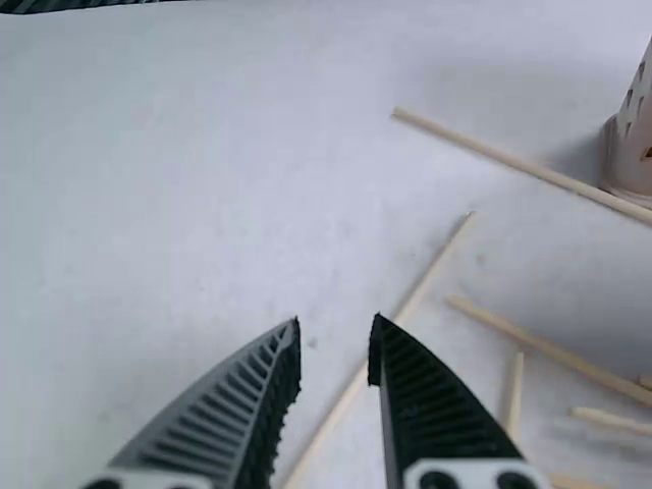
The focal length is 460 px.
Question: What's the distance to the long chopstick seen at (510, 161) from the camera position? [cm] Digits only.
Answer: 25.9

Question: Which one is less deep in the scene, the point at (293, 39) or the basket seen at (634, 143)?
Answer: basket seen at (634, 143)

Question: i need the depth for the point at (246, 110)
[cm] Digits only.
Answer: 32.0

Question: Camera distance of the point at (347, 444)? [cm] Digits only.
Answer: 18.8

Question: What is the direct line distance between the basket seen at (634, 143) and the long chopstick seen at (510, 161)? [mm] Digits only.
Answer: 59

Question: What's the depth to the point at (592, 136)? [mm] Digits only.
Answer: 262

